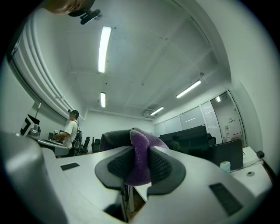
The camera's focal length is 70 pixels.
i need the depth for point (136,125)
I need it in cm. 502.7 centimeters.
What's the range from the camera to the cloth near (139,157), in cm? 8.9 centimeters.
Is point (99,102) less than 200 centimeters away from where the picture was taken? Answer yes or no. No.
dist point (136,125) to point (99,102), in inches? 118.8 inches.
